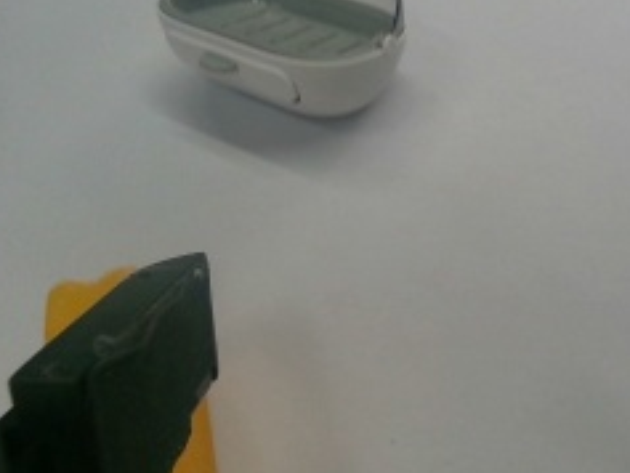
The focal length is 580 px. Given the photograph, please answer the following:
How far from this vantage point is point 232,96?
0.338m

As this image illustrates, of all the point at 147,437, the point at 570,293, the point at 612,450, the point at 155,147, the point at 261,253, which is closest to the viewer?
the point at 147,437

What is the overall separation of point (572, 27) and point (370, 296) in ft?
0.715

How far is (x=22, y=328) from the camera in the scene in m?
0.267

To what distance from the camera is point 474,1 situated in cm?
36.1

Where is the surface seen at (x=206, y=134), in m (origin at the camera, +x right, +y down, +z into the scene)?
(-0.057, -0.055, 0.322)

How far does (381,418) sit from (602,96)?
21.0 cm

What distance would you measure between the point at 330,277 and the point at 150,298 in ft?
0.568

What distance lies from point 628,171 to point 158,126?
0.248 meters

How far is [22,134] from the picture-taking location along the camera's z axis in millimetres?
346

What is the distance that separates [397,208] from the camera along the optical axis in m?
0.272

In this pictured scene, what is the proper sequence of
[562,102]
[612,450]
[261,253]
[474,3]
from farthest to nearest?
[474,3]
[562,102]
[261,253]
[612,450]

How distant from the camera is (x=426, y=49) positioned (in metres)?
0.340

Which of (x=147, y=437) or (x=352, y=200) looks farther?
(x=352, y=200)

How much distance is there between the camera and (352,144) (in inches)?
11.86

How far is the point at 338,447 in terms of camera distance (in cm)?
21.1

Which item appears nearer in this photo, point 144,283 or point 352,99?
point 144,283

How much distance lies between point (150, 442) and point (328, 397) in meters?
0.153

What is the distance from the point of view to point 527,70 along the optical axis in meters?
0.316

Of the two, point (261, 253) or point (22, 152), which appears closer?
point (261, 253)

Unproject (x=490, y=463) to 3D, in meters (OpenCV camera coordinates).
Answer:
(0.062, 0.081, 0.197)

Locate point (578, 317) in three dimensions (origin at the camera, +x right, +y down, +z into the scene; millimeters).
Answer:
(108, 33, 224)
